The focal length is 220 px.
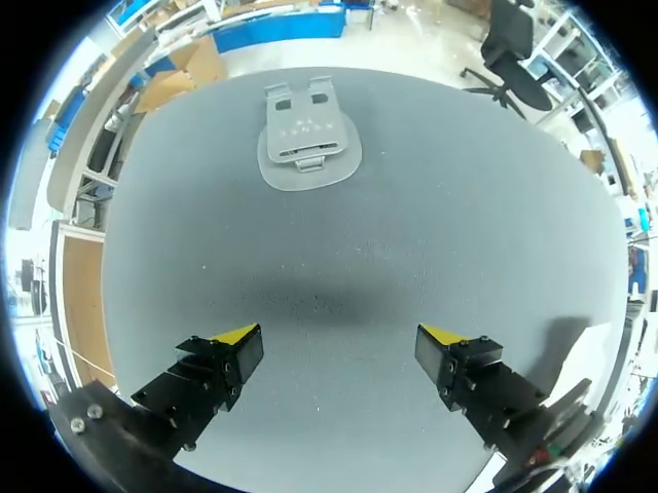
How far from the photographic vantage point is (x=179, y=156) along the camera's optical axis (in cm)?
16.4

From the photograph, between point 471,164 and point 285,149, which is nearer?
point 285,149

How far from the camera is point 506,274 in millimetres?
155

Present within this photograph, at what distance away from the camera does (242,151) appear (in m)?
0.164

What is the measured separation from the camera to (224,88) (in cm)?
17.2

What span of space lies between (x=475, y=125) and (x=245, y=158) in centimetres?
23.9

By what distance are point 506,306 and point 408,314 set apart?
4.08 inches

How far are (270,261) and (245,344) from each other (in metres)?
0.078

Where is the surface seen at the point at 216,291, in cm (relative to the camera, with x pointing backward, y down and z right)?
(-15.2, 3.0, -9.8)

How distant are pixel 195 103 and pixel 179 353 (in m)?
0.274

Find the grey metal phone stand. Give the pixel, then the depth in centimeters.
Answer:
(307,147), 14.0 centimeters

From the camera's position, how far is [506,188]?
0.538 ft

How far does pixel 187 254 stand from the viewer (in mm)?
155

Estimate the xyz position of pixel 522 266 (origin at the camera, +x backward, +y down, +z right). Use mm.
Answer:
(-156, 12, 182)

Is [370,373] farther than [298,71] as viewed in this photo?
No

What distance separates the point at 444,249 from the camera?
15.7 centimetres

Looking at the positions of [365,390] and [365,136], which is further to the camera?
[365,136]

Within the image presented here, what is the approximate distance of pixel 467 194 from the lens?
0.532ft
